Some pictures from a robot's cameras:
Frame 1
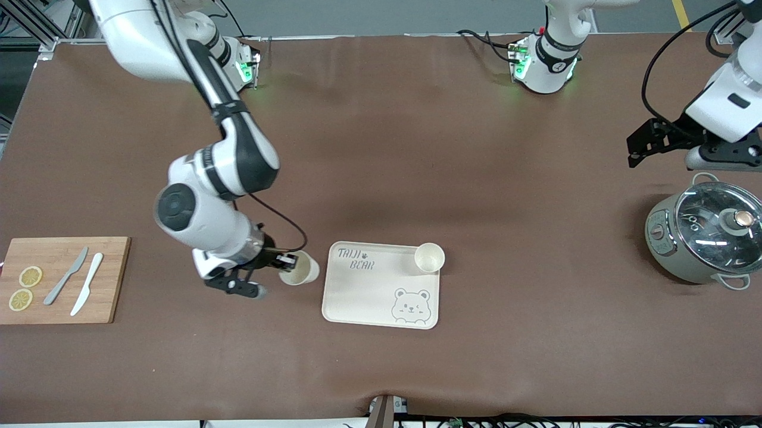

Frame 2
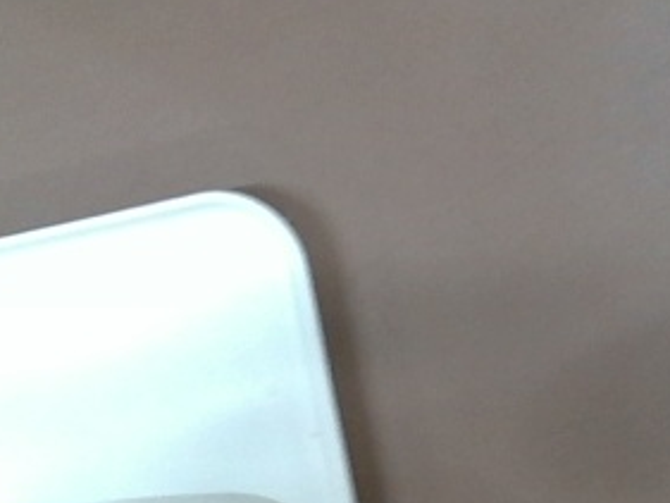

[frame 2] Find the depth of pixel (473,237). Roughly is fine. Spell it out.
thirty-two centimetres
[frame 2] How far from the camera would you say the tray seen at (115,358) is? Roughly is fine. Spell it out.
thirty-six centimetres
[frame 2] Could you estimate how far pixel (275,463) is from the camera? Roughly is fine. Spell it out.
thirty-four centimetres
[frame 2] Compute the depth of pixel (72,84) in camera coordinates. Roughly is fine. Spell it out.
thirty-six centimetres
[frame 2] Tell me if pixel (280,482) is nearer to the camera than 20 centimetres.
no
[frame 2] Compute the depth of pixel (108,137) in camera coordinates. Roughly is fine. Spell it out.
thirty-six centimetres
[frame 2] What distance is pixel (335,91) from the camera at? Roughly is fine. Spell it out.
thirty-three centimetres
